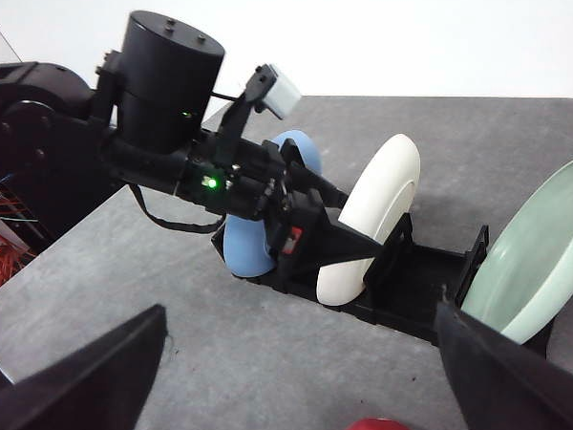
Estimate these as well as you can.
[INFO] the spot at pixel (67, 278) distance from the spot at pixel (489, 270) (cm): 68.7
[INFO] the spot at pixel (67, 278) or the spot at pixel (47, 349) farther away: spot at pixel (67, 278)
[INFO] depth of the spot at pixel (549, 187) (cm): 41.1
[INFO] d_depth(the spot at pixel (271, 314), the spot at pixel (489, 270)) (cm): 10.1
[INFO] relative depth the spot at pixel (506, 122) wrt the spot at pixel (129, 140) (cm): 37.2
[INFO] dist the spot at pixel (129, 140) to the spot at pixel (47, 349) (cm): 50.0
